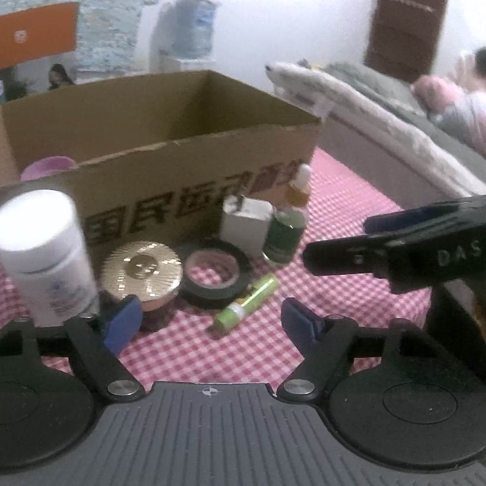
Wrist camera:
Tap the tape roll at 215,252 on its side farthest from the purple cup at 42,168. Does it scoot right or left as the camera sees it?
left
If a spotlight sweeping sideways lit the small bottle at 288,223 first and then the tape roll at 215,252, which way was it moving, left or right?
left
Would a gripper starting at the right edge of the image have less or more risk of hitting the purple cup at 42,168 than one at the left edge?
less
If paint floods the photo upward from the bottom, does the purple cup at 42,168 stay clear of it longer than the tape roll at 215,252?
yes
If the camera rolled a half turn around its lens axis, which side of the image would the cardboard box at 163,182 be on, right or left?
right
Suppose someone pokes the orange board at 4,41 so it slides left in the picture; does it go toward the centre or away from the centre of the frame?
away from the centre
